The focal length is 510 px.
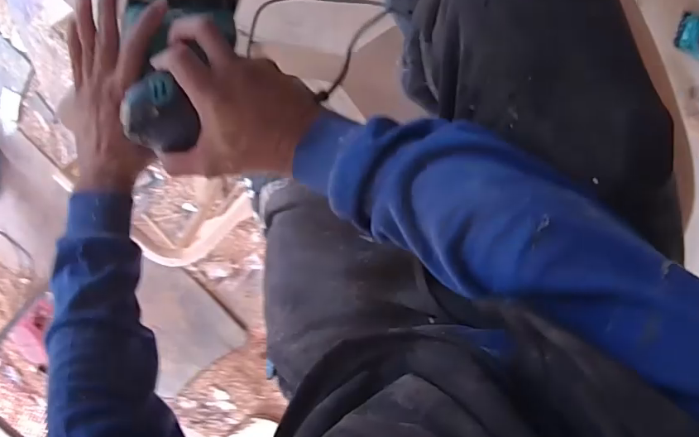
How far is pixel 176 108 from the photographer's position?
34.8cm

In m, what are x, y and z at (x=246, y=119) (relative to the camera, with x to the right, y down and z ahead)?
(-0.074, -0.071, 0.355)

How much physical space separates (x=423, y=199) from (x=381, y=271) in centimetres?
17.9

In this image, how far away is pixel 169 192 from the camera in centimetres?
208.1

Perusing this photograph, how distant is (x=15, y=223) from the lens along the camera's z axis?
6.726ft

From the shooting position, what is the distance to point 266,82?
0.355 meters

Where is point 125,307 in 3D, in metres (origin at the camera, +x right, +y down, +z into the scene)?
(-0.176, 0.068, 0.368)

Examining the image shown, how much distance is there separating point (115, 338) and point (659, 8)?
1244mm

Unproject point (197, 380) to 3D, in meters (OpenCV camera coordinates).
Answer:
(-0.807, 0.847, 2.510)

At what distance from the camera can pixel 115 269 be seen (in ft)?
1.187

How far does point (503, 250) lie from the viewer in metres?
0.282

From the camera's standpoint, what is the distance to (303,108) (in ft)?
1.266

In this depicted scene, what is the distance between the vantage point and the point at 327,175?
36.1cm

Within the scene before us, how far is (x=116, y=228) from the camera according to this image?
1.234 feet

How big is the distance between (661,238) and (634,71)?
119 mm
